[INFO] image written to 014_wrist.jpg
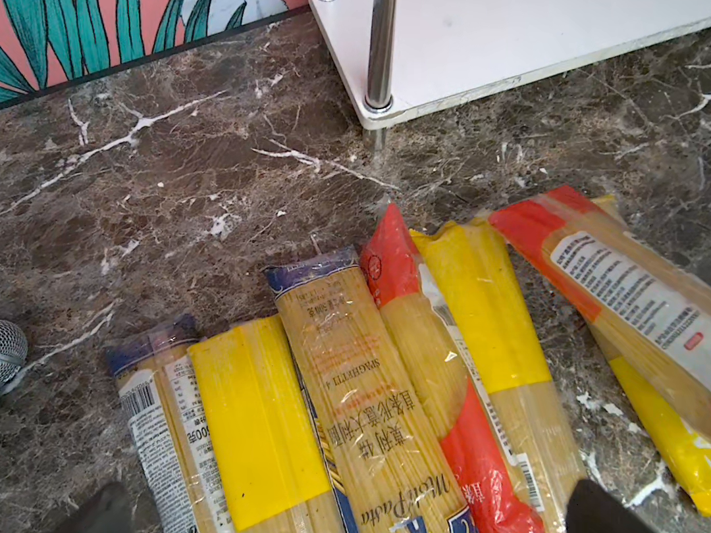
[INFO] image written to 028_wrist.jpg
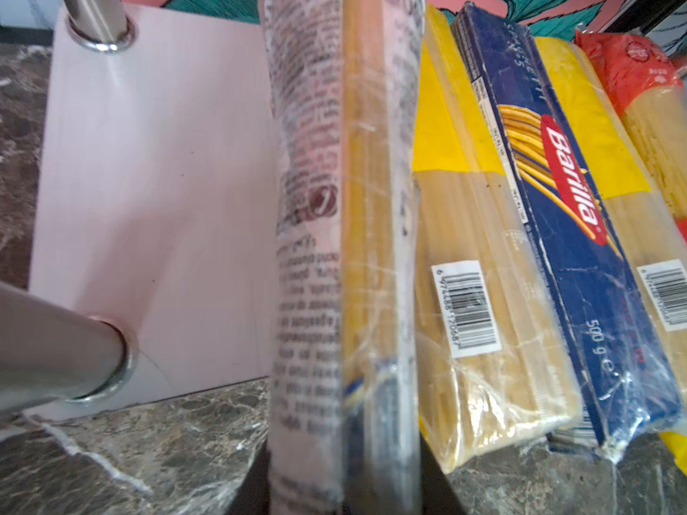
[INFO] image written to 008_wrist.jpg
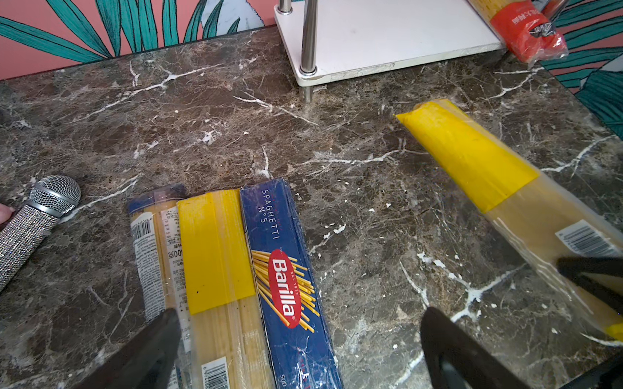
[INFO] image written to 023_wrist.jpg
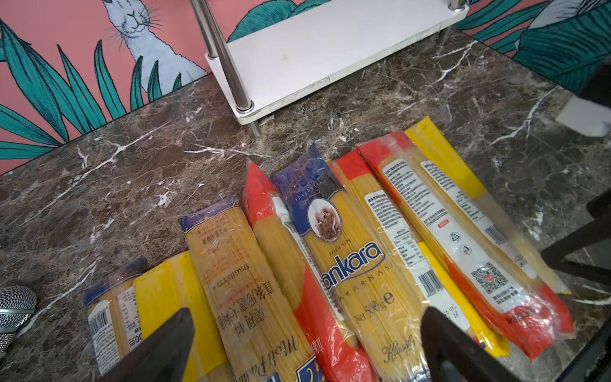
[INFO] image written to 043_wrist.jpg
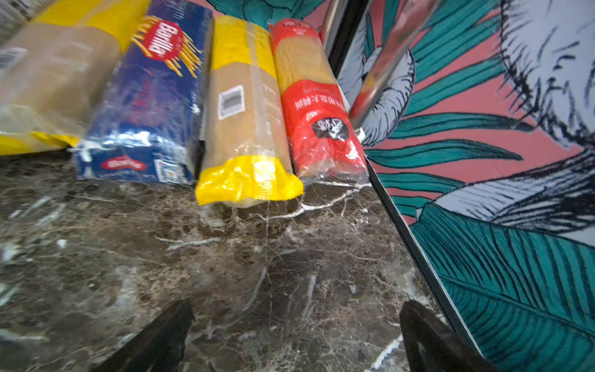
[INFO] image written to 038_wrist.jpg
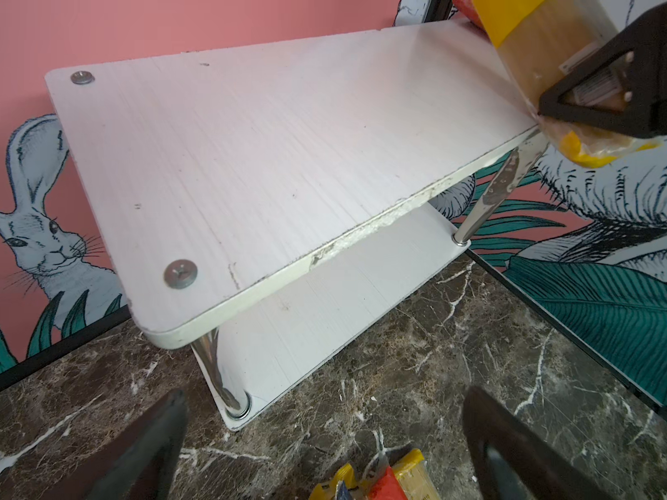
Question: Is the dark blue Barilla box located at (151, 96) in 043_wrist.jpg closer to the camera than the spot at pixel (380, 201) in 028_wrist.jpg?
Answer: No.

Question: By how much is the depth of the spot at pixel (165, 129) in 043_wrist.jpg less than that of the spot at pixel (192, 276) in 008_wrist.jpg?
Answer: 0.140 m.

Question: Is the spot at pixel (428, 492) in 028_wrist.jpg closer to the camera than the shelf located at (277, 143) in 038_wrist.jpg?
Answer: Yes.

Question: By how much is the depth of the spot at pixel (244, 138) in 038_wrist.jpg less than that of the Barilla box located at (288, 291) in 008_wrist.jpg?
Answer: 0.128 m.

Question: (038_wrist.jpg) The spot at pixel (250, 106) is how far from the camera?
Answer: 0.185 m.

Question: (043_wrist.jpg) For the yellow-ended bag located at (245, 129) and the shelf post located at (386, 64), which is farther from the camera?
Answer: The shelf post.

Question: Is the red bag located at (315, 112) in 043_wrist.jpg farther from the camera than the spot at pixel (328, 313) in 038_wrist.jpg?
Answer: No.

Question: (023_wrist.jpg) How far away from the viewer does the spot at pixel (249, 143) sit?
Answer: 0.432 m.

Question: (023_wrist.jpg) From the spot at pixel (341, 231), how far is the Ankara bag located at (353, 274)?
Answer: 0.045 m.

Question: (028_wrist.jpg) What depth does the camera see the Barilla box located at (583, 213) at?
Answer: 0.176 m.

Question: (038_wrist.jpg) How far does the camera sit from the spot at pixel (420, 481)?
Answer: 0.357 m.

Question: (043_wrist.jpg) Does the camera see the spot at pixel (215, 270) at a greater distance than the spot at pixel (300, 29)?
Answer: No.

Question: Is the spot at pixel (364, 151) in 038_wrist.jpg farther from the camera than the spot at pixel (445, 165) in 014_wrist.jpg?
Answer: No.

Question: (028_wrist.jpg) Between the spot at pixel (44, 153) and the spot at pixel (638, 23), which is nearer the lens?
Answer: The spot at pixel (44, 153).

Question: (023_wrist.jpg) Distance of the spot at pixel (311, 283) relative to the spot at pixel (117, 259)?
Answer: 0.305 m.

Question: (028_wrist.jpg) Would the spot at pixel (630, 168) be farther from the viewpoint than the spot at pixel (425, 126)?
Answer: Yes.

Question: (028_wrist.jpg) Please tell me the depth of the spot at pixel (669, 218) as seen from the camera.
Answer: 0.212 m.

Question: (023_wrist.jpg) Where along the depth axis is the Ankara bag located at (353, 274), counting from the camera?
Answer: 0.251 m.

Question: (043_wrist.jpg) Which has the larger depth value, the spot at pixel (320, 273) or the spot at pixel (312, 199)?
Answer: The spot at pixel (312, 199).

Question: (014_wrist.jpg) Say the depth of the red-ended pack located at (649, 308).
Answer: 0.281 m.

